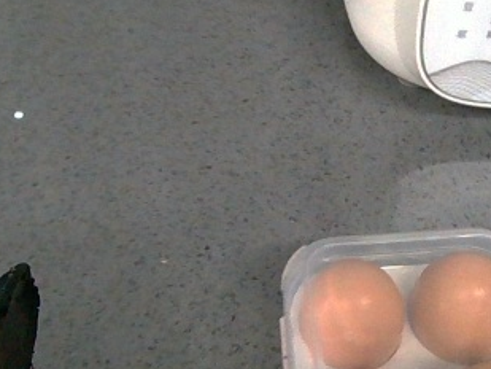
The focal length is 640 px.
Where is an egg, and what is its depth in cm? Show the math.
Position in the image: (464, 298)
Edges: (464, 252), (464, 363)
Size in the image = 363 - 252 = 111 px
Physical size ~ 4.2 cm
Distance from the camera = focal length * physical size / size in the image = 640 * 4.2 / 111 = 24.2 cm
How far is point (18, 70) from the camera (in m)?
0.45
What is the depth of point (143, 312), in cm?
30.7
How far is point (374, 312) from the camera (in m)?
0.23
